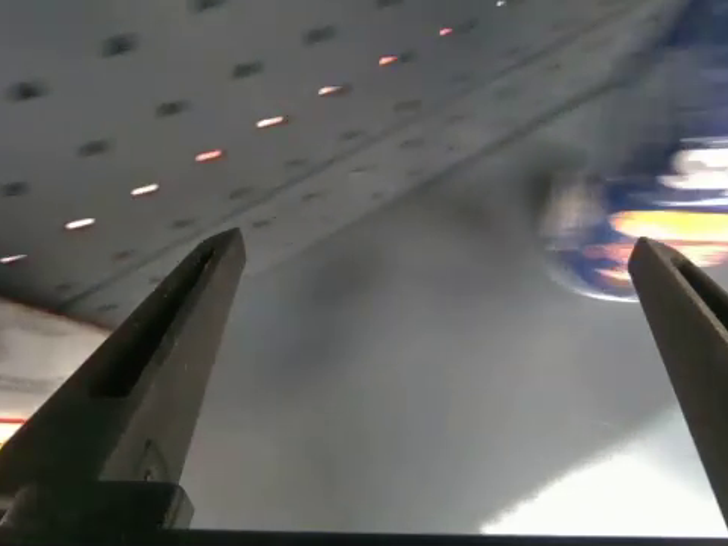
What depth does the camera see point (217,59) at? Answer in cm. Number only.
13.6
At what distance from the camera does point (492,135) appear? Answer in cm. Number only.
24.0
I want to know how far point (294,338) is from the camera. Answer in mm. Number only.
235
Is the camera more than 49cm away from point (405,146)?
no
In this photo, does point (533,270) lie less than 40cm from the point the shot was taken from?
yes
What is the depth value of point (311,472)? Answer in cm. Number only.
21.3
